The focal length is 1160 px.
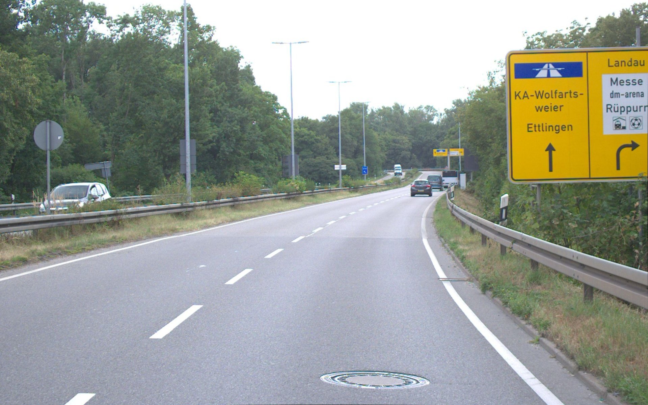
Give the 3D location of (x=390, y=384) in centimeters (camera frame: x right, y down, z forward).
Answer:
(54, 145, 907)

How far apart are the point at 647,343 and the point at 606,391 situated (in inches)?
55.4

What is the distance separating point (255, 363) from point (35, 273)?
9.68 metres

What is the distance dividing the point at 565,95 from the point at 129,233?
1328 centimetres

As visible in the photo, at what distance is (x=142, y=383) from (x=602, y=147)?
1260cm

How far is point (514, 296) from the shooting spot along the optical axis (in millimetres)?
14357

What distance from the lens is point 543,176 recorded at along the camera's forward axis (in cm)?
1976

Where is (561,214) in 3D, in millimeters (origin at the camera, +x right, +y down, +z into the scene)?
(8555, 586, 41351)

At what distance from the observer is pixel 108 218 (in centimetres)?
3125

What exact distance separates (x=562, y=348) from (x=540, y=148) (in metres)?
9.50

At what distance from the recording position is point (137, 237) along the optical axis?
28259mm

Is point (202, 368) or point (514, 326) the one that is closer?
point (202, 368)

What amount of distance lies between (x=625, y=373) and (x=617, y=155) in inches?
450

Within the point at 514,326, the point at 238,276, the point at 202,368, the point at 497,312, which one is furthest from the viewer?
the point at 238,276

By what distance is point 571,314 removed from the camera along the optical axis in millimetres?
12257

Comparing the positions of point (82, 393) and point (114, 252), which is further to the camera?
point (114, 252)

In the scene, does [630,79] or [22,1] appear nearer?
[630,79]

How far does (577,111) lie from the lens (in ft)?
64.7

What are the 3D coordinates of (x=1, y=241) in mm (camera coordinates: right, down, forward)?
(-6691, 891, 24180)

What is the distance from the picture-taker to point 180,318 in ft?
42.8

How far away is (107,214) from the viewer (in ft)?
102

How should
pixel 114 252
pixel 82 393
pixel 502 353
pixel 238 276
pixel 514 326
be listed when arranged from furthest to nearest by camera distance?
pixel 114 252 > pixel 238 276 > pixel 514 326 > pixel 502 353 > pixel 82 393

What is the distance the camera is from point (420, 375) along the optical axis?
955cm
